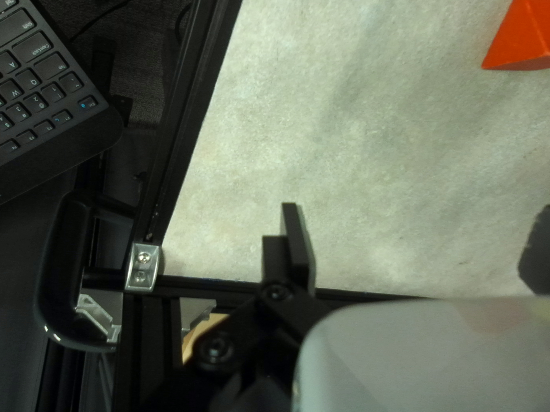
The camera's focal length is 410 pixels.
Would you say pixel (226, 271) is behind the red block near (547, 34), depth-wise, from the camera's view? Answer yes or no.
yes

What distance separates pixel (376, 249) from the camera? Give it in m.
0.344 m

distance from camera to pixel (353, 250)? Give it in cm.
33.8 cm

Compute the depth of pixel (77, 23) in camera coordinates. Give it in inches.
35.5 in

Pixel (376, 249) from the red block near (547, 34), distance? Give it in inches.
7.3 in

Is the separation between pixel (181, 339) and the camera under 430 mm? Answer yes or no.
yes

